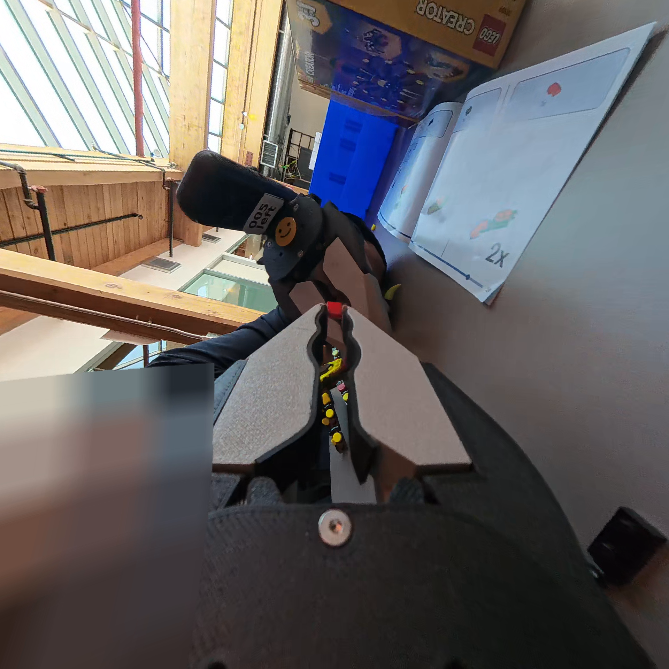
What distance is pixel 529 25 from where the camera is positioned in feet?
0.524

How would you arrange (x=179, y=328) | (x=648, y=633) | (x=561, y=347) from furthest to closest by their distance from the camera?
(x=179, y=328), (x=561, y=347), (x=648, y=633)

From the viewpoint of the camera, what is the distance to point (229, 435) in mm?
70

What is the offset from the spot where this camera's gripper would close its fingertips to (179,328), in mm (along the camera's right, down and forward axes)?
(-678, -14, 1076)

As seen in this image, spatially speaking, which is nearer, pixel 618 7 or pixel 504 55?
pixel 618 7

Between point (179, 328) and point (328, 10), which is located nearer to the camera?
point (328, 10)

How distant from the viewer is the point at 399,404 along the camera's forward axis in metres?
0.079

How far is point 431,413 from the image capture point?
0.077 meters

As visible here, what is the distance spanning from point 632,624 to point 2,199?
13.749ft

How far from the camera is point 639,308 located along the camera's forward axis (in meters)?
0.079

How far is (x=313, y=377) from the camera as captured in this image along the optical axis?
89mm

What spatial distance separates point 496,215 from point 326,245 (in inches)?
4.58

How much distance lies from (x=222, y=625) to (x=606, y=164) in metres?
0.161

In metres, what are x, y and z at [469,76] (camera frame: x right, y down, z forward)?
(0.095, -0.181, 0.197)

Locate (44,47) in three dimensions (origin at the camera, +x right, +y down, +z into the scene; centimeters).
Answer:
(-394.1, -389.8, 380.9)

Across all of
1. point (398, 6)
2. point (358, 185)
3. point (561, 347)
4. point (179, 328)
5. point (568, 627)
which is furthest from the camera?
point (179, 328)

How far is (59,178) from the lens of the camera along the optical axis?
2.693m

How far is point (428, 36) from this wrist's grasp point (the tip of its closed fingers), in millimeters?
179

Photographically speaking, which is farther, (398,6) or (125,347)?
(125,347)

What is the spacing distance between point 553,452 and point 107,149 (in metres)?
6.778

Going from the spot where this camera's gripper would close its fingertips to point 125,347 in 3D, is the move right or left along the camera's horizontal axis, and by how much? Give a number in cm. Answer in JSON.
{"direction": "left", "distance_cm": 234.5}

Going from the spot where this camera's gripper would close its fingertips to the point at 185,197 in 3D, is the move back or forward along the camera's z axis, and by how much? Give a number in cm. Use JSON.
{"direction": "forward", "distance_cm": 2.8}

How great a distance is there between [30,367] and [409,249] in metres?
3.494

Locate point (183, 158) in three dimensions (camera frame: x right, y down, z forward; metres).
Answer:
(-2.616, -3.050, 4.850)

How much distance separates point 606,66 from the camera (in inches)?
4.08

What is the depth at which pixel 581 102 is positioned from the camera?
11.1cm

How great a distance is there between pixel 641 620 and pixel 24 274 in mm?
1684
